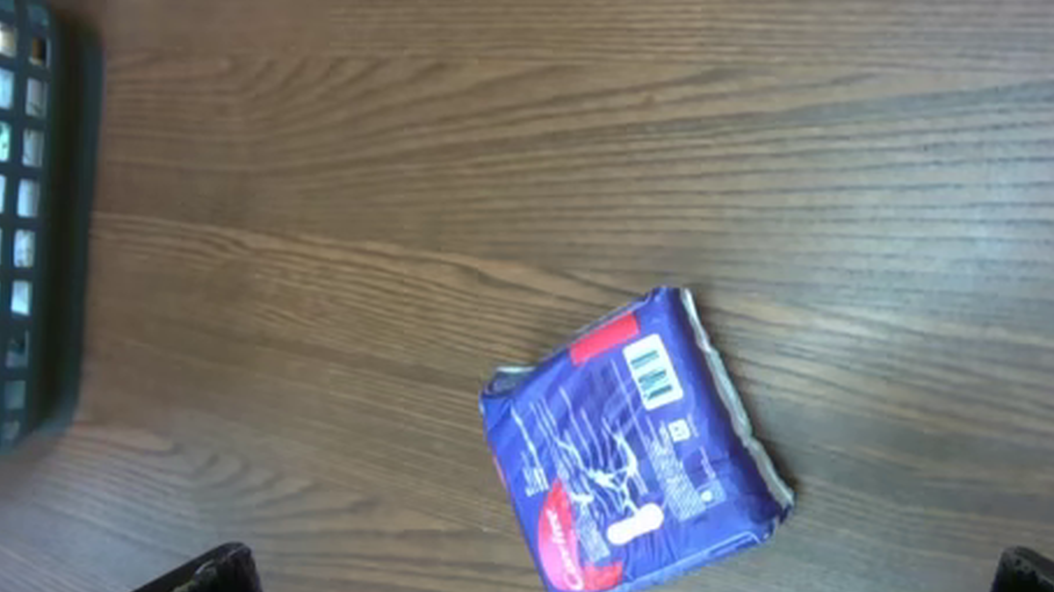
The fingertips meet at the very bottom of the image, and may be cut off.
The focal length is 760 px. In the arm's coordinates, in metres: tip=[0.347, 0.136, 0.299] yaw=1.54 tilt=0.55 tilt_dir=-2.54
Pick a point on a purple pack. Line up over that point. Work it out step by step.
Purple pack: pixel (644, 486)
Spot straight below the gripper: (829, 388)
Offset right in the image: about -0.080 m
Offset up in the image: about -0.044 m
Image right, in the arm's axes = (cos(yaw), sin(yaw)) = (cos(1.54), sin(1.54)) = (0.031, 1.000)
Image up, in the arm's axes = (-sin(yaw), cos(yaw)) = (-1.000, 0.031)
Move = offset right * image right + offset up * image up = -0.080 * (0.031, 1.000) + (-0.044) * (-1.000, 0.031) = (0.042, -0.081) m
Goal = tip + move = (0.347, 0.136) + (0.042, -0.081) = (0.389, 0.055) m
Length of the move = sqrt(0.042^2 + (-0.081)^2) = 0.091 m
Lined up before the move (within 0.02 m)? 0.091 >= 0.02, so no
